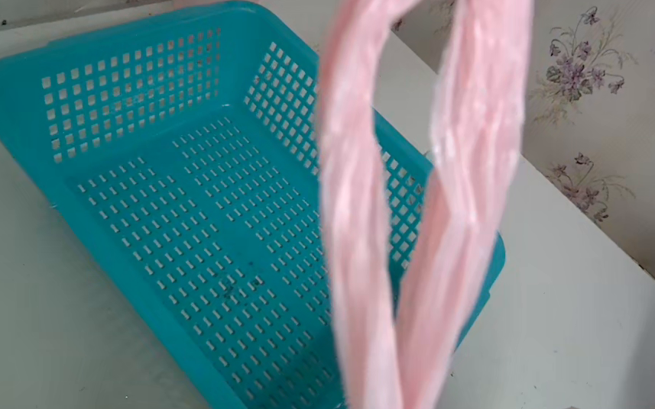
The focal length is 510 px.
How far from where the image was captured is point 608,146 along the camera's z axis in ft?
2.28

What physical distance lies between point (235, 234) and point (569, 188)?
536mm

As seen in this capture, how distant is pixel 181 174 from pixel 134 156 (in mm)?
44

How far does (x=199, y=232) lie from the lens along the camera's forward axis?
1.558 ft

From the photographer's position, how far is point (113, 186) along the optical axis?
1.560 feet

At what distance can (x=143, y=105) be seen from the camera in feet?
1.60

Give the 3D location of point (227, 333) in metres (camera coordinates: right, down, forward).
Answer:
(-0.073, 0.091, 0.435)

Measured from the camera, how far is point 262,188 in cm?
52.1

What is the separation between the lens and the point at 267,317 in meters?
0.45

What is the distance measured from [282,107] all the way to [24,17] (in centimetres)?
29.4

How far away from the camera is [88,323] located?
0.41 metres

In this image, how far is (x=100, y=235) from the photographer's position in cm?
33.2

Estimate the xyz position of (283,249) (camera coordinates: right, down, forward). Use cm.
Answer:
(-3.6, 3.5, 49.2)

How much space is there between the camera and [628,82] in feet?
2.10

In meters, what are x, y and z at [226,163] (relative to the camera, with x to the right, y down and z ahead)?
(-0.095, -0.041, 0.527)
